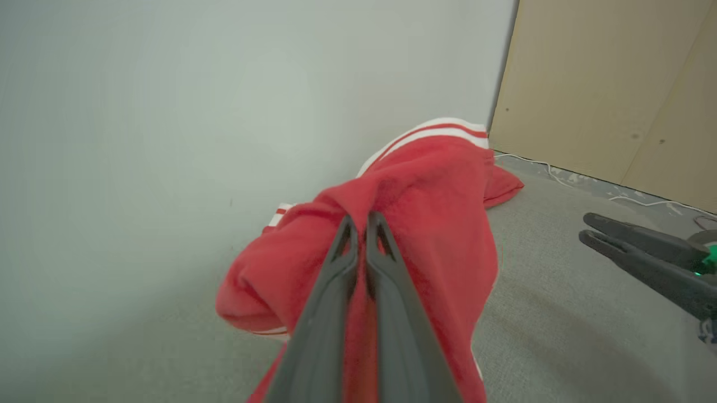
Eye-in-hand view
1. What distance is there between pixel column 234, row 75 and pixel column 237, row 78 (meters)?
about 0.006m
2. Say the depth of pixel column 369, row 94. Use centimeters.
about 64.5cm
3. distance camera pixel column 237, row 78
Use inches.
about 16.3in
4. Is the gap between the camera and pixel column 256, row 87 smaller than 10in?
no
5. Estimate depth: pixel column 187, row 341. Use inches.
about 10.2in
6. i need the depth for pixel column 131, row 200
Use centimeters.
about 36.3cm
